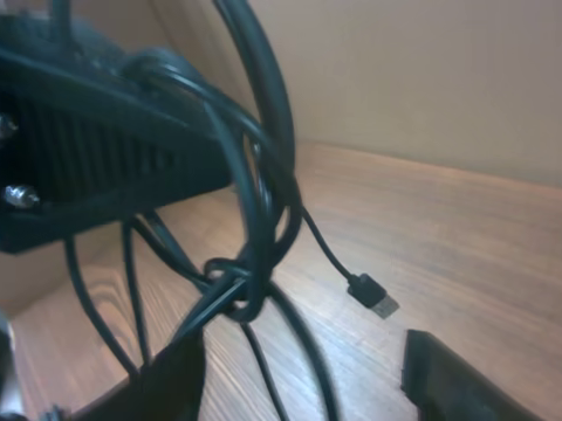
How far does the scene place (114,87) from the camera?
10.2 cm

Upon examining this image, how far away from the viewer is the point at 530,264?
0.473 m

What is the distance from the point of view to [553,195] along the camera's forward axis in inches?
21.33

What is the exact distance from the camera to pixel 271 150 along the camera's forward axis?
0.092 m

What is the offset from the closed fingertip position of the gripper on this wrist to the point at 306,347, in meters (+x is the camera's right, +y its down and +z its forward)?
(0.028, 0.155, 0.427)

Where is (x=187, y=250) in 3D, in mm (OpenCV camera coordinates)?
(-197, 87, 831)

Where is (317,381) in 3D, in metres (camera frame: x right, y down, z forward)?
(0.047, 0.217, 0.476)

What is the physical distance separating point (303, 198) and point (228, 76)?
46.3 cm

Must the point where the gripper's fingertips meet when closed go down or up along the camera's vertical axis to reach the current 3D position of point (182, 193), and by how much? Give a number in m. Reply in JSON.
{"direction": "up", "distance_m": 0.040}

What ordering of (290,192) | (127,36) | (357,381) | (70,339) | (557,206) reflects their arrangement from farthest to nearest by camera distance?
(127,36) > (70,339) > (557,206) > (357,381) > (290,192)

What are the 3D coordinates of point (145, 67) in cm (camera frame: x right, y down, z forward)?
(-3.6, -3.8, 10.4)

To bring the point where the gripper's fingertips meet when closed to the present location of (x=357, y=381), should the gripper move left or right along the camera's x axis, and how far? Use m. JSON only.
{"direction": "right", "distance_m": 0.086}

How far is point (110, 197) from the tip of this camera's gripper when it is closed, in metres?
0.071

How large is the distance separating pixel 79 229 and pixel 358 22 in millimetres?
663

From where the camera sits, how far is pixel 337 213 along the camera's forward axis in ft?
2.371

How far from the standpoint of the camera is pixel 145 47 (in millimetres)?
955

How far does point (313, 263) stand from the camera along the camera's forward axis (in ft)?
2.115

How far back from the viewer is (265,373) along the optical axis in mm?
517

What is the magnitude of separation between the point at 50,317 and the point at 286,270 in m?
0.548

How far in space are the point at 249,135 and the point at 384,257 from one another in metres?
0.533

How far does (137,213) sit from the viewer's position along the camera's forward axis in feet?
0.376

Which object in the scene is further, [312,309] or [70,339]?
[70,339]

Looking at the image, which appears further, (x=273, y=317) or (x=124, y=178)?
(x=273, y=317)

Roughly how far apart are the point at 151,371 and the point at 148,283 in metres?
0.775

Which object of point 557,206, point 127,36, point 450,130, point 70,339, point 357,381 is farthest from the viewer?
point 127,36

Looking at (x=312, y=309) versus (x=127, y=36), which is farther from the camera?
(x=127, y=36)

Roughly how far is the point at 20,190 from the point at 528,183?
2.185ft
